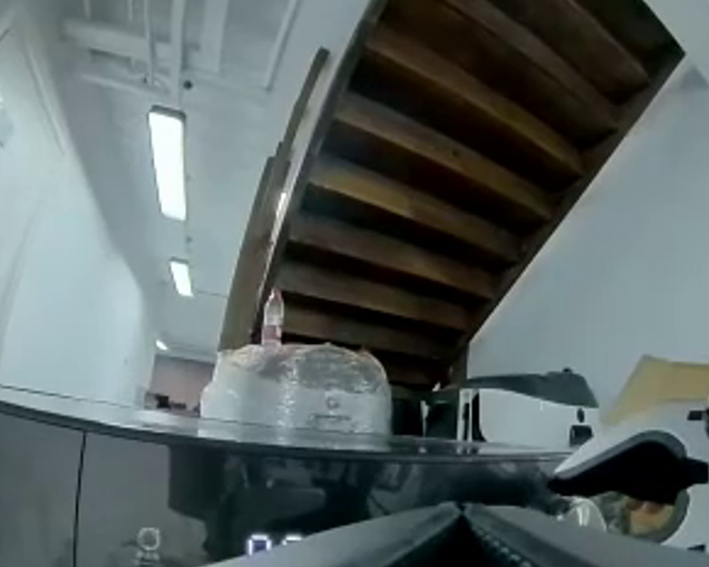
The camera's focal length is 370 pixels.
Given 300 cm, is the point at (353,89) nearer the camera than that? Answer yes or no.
yes
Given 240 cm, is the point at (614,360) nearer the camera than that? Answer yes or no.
yes
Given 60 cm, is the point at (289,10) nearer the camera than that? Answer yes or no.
no
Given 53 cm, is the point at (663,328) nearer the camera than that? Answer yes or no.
no
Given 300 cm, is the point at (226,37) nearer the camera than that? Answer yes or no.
yes
